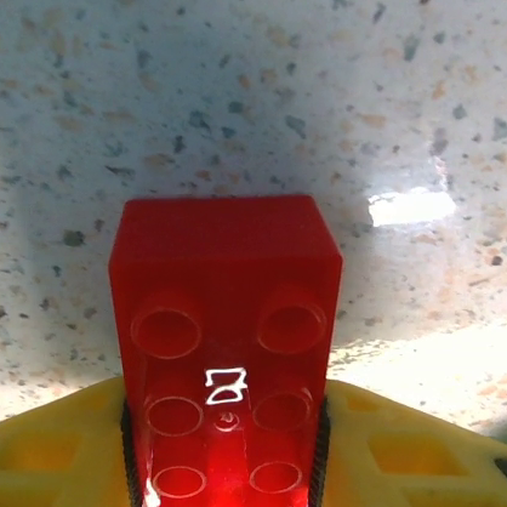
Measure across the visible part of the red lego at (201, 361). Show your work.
True span ≈ 3.1 cm
Edges: (123, 364), (327, 358)
Apparent span = √((327 - 123)² + (364 - 358)²) = 204 px
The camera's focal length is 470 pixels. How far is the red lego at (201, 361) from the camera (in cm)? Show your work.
Depth = focal length · true span / apparent span = 470 · 3.1 / 204 = 7.1 cm
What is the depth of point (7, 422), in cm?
7.0
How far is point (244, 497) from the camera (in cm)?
8.7
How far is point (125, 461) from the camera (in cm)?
6.8
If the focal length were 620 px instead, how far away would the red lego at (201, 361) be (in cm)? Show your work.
Depth = focal length · true span / apparent span = 620 · 3.1 / 204 = 9.4 cm
